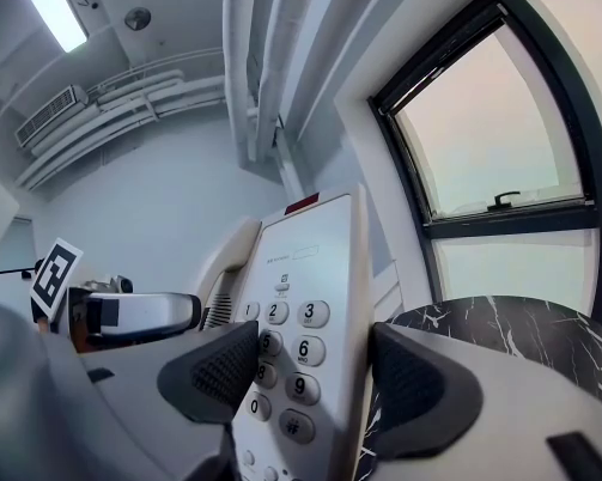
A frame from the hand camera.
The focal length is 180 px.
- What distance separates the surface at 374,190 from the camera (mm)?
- About 896 mm
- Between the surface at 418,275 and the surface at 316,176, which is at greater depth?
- The surface at 316,176
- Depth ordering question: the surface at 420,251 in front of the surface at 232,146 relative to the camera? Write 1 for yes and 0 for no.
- 1
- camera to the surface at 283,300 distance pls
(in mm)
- About 106 mm
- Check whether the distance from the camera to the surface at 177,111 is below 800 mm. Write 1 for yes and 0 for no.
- 0
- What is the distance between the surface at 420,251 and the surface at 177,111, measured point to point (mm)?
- About 2510 mm
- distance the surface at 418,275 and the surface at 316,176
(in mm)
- About 1093 mm
